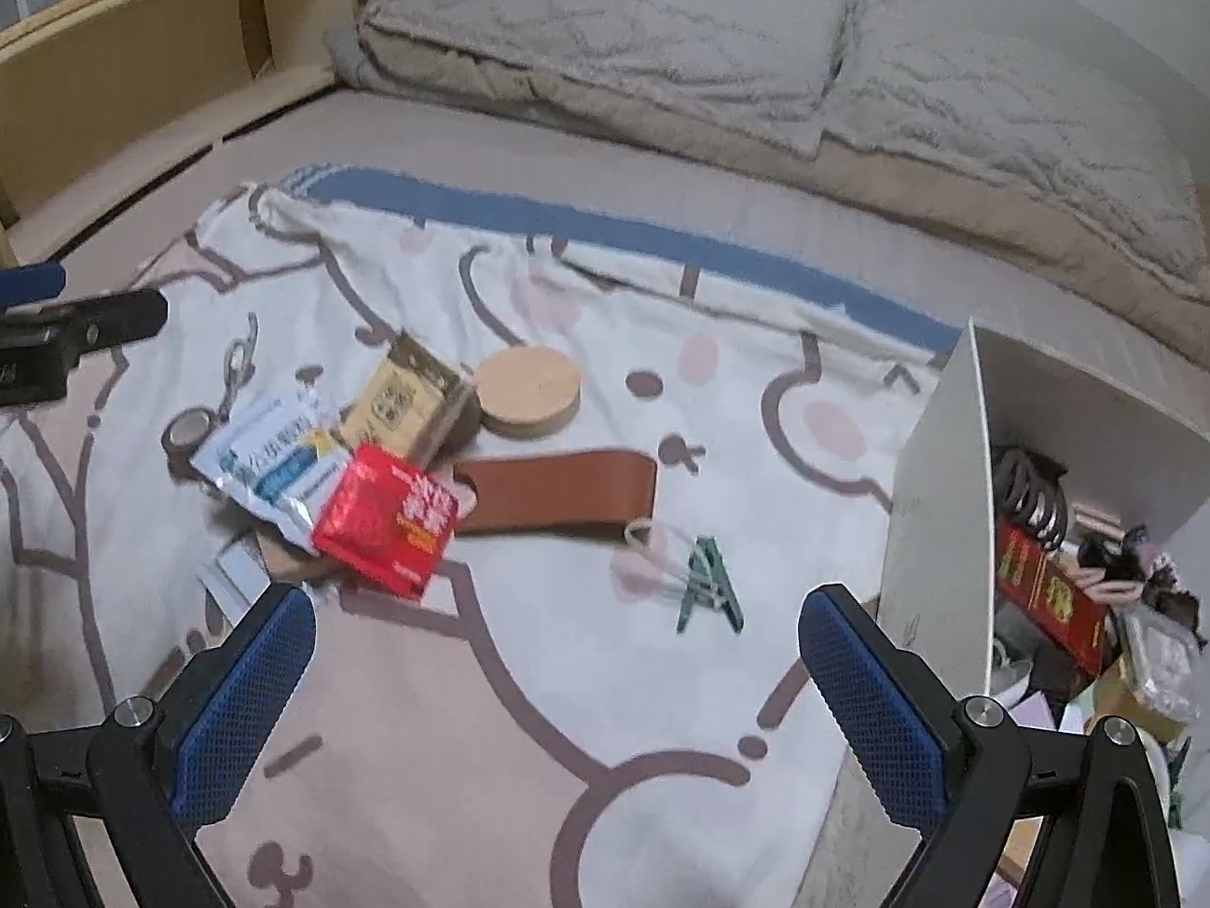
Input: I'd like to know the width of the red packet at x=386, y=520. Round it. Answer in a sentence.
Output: That'd be about 6cm.
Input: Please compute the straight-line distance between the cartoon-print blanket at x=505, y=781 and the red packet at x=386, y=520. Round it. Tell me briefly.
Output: Close to 13cm.
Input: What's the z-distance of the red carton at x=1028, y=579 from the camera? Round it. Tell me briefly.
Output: Looks like 18cm.
